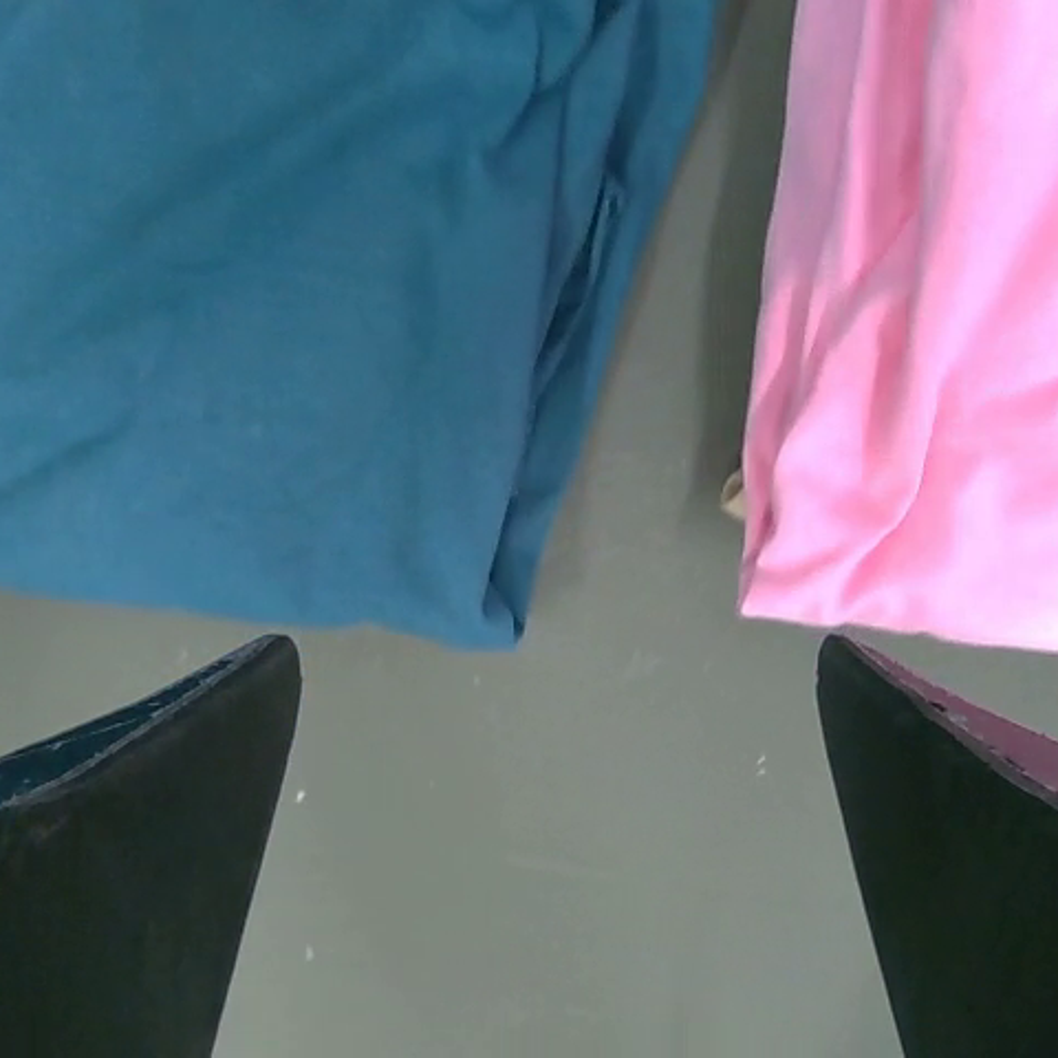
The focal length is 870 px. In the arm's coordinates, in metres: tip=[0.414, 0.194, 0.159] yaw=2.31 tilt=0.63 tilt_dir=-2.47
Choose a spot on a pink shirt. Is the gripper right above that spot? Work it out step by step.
Pink shirt: at (1043, 331)
Spot straight below the gripper: (543, 497)
Offset right in the picture ≈ 0.121 m
Offset up in the picture ≈ 0.054 m
Picture right, in the arm's axes = (cos(yaw), sin(yaw)) = (cos(2.31), sin(2.31)) = (-0.674, 0.739)
Picture up, in the arm's axes = (-sin(yaw), cos(yaw)) = (-0.739, -0.674)
Move = offset right × picture right + offset up × picture up = 0.121 × (-0.674, 0.739) + 0.054 × (-0.739, -0.674) = (-0.121, 0.053) m
New position = tip + move = (0.414, 0.194) + (-0.121, 0.053) = (0.293, 0.247) m
Distance to move = √((-0.121)² + 0.053²) = 0.132 m
Lined up (within 0.02 m)? 0.132 ≥ 0.02, so no
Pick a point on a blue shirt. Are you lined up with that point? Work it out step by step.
Blue shirt: at (228, 287)
Spot straight below the gripper: (543, 497)
Offset right in the picture ≈ -0.084 m
Offset up in the picture ≈ 0.064 m
Picture right, in the arm's axes = (cos(yaw), sin(yaw)) = (cos(2.31), sin(2.31)) = (-0.674, 0.739)
Picture up, in the arm's axes = (-sin(yaw), cos(yaw)) = (-0.739, -0.674)
Move = offset right × picture right + offset up × picture up = -0.084 × (-0.674, 0.739) + 0.064 × (-0.739, -0.674) = (0.009, -0.105) m
New position = tip + move = (0.414, 0.194) + (0.009, -0.105) = (0.423, 0.089) m
Distance to move = √(0.009² + (-0.105)²) = 0.105 m
Lined up (within 0.02 m)? 0.105 ≥ 0.02, so no
